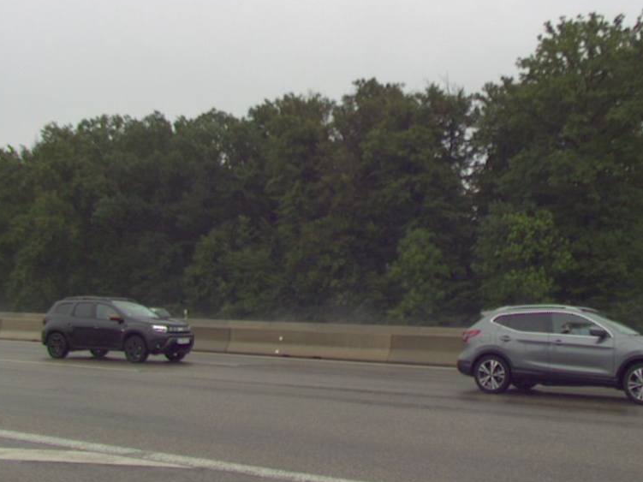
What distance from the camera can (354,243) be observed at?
236 ft

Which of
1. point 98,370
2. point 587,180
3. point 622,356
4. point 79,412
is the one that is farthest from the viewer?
point 587,180

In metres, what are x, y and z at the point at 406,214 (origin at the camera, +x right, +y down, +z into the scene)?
(7.37, -2.23, 73.69)

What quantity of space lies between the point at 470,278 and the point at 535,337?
62803mm

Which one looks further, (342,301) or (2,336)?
(342,301)

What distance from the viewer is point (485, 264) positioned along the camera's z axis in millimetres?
72515

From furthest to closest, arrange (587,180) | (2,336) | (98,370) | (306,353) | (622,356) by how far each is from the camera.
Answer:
(587,180) → (2,336) → (306,353) → (98,370) → (622,356)

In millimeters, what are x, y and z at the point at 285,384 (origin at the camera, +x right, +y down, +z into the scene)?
(-675, 2696, 16358)

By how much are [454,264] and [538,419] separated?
202ft

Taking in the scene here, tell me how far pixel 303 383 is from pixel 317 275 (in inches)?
2149

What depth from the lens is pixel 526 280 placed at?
65.3 metres

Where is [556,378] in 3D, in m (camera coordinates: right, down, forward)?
(4.00, 2.28, 14.40)

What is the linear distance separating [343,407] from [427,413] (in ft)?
4.28

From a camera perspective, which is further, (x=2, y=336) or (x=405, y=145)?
(x=405, y=145)

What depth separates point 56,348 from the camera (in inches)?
903

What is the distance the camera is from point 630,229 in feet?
215

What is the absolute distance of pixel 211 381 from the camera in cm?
1679

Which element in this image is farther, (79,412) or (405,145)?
(405,145)

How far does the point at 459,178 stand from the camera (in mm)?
79031

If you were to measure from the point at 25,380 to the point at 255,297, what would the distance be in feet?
202

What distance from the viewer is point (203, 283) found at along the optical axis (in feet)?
260

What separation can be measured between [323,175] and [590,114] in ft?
80.0

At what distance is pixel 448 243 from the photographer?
72.8 meters
